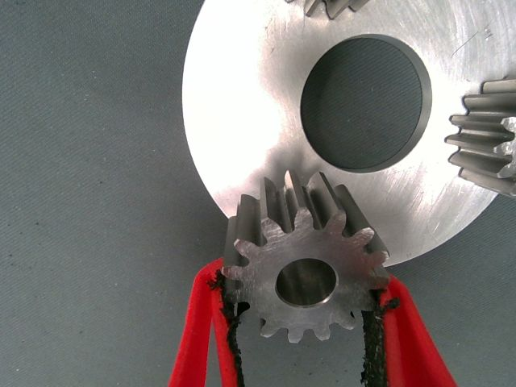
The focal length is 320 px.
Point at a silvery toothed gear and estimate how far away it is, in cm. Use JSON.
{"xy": [305, 255], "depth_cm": 7.6}
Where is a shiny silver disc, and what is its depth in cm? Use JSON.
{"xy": [255, 50], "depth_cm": 10.6}
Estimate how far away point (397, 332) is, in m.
0.073
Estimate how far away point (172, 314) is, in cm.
14.2
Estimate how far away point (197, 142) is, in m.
0.114
